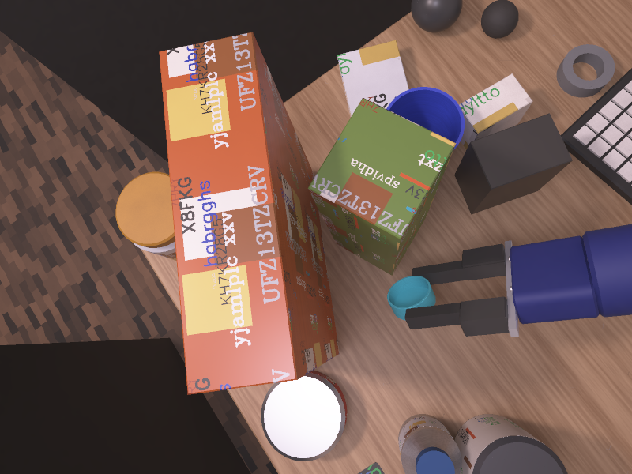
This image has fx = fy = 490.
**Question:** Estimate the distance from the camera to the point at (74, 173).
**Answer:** 137.9 centimetres.

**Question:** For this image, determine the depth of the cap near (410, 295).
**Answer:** 44.0 centimetres.

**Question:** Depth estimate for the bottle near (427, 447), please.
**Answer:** 40.3 centimetres.

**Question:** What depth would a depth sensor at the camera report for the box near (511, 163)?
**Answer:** 43.4 centimetres.

